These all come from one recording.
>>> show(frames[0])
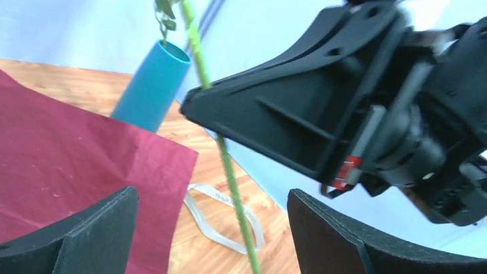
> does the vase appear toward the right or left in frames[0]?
left
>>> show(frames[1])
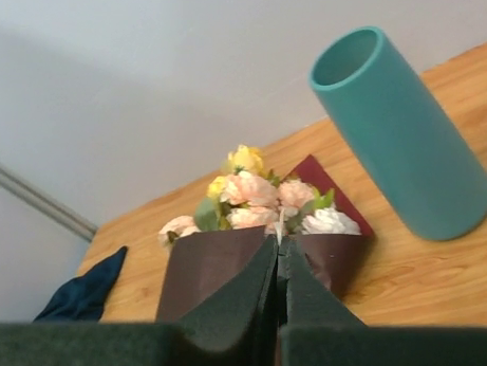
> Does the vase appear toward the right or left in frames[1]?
right
